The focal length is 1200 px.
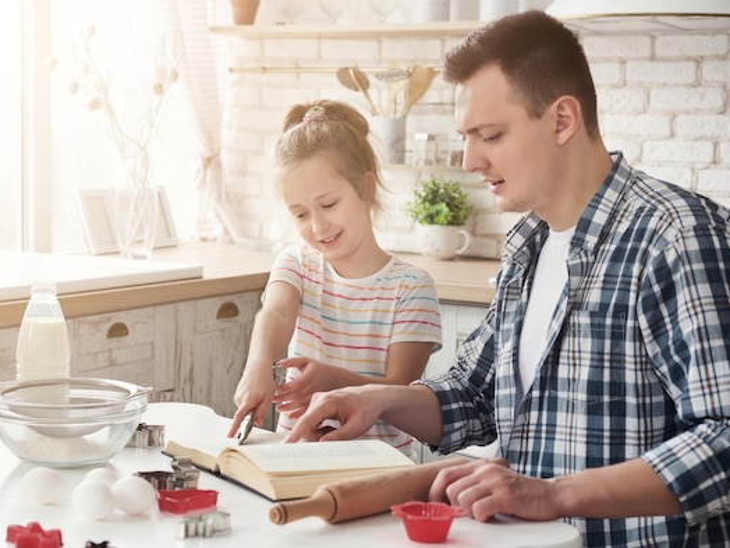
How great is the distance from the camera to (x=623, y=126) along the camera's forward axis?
3.71 metres

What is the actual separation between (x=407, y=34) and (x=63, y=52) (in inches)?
44.1

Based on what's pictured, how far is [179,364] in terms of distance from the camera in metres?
3.32

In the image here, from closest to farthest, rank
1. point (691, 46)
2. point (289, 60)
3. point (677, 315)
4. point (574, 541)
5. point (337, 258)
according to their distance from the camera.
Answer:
point (574, 541) → point (677, 315) → point (337, 258) → point (691, 46) → point (289, 60)

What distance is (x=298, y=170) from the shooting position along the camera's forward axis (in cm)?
234

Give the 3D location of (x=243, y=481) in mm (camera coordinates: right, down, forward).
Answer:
(-157, 268, 1545)

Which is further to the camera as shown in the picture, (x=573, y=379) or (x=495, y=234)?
(x=495, y=234)

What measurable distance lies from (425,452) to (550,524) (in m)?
1.97

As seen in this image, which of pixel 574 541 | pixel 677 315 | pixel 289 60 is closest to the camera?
pixel 574 541

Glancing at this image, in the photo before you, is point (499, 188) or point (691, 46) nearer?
point (499, 188)

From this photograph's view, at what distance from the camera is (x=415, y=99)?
3979 millimetres

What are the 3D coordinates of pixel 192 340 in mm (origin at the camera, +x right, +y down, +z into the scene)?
(-483, 188, 3354)

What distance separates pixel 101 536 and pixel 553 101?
0.96 metres

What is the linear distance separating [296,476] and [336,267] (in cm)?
99

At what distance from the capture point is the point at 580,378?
176 centimetres

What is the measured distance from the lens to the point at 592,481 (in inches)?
58.1

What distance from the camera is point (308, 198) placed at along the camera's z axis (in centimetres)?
233

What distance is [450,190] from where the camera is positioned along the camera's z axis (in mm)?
3940

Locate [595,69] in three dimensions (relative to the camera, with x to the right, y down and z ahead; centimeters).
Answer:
(72, -64, 374)

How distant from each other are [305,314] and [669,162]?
167 cm

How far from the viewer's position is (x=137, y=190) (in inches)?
151

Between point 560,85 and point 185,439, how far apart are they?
2.57 feet

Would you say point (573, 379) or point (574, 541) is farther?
point (573, 379)
